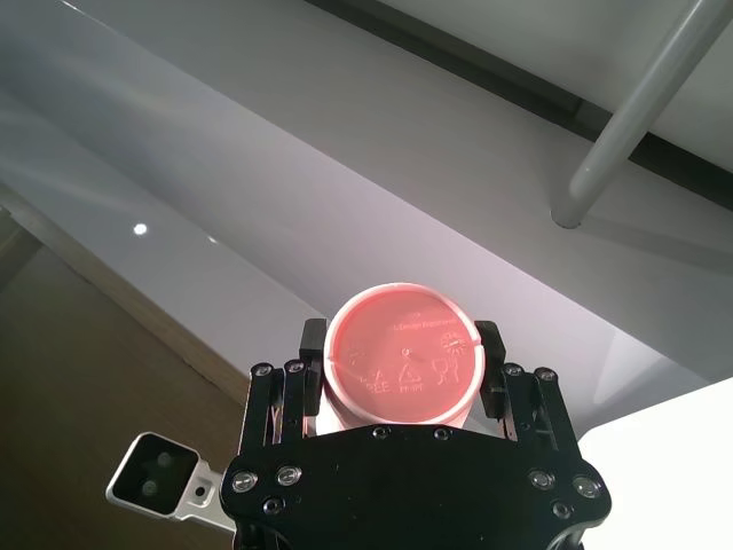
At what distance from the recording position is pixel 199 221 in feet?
4.14

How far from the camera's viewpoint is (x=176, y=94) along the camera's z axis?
87.3 centimetres

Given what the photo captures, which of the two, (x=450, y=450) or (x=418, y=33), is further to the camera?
(x=418, y=33)

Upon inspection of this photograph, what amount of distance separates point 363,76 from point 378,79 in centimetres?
2.9

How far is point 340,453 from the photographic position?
4.30 inches

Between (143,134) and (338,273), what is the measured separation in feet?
1.95

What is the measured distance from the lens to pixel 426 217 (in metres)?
0.69

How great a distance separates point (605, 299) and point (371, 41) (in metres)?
0.70

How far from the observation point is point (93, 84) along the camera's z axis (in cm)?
106.2

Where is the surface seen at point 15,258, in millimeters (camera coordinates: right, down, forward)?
(-972, -60, 1228)

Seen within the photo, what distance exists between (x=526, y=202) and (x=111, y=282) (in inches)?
41.73

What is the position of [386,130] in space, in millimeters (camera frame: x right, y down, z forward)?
(31, -262, 787)

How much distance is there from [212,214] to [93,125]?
450 mm

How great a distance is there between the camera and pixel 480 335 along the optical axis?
0.16 metres

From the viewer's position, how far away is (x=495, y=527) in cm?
9.3

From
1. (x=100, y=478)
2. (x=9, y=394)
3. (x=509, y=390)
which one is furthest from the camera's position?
(x=9, y=394)

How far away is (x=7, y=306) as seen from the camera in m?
1.15

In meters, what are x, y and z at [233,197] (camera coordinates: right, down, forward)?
(-0.311, -0.189, 1.031)

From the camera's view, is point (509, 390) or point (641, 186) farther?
point (641, 186)

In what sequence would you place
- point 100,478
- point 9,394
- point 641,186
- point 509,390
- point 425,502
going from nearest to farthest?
point 425,502
point 509,390
point 641,186
point 100,478
point 9,394

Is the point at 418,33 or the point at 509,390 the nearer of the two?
the point at 509,390

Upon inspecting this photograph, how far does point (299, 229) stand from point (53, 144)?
1025 millimetres

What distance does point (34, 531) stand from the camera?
89.0 centimetres
